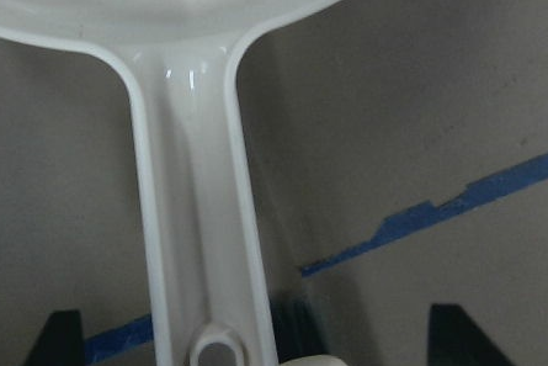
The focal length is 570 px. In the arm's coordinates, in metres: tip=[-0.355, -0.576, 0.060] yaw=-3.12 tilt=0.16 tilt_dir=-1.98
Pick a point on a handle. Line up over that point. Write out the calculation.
Handle: pixel (207, 282)
Spot straight below the gripper: (250, 323)
Error right in the image ≈ -0.013 m
Error up in the image ≈ 0.013 m
Image right, in the arm's axes = (cos(yaw), sin(yaw)) = (cos(-3.12), sin(-3.12)) = (-1.000, -0.022)
Image up, in the arm's axes = (-sin(yaw), cos(yaw)) = (0.022, -1.000)
Move = error right * image right + error up * image up = -0.013 * (-1.000, -0.022) + 0.013 * (0.022, -1.000) = (0.013, -0.013) m
New position = tip + move = (-0.355, -0.576) + (0.013, -0.013) = (-0.342, -0.589) m
Distance to move = sqrt(0.013^2 + (-0.013)^2) = 0.018 m
Lined up to begin with (within 0.02 m)? 0.018 < 0.02, so yes
